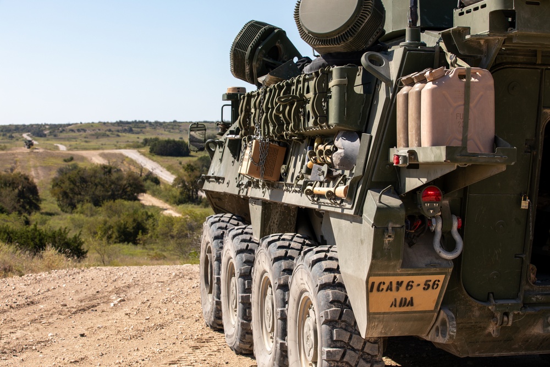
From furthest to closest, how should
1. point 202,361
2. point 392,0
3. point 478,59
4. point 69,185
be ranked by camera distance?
point 69,185
point 202,361
point 392,0
point 478,59

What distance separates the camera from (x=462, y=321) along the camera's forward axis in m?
4.70

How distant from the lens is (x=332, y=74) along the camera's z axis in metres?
4.94

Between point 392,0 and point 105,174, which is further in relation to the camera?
point 105,174

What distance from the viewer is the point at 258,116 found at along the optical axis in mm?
6895

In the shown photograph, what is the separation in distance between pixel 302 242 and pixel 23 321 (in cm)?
472

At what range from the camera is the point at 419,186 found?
433cm

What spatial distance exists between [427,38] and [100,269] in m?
9.23

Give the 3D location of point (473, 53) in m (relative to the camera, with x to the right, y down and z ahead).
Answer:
(1.23, -0.80, 4.36)

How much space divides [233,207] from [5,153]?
6085 centimetres

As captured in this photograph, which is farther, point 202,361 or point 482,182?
point 202,361

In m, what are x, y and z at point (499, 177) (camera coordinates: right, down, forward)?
(1.47, -0.04, 4.64)

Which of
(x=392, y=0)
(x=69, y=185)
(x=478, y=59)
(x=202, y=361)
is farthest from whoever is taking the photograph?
(x=69, y=185)

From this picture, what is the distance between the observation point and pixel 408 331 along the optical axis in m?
4.68

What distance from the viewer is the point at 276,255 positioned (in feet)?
19.8

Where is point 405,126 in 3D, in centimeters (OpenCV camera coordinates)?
(79, -35, 428)

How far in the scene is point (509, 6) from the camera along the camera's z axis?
4.11 meters

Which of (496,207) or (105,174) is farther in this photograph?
(105,174)

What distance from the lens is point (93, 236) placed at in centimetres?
2514

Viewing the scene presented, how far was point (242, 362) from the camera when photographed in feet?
23.7

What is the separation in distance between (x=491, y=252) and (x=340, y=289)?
105 cm

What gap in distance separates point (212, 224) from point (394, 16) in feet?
14.0

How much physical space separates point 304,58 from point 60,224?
83.5 ft
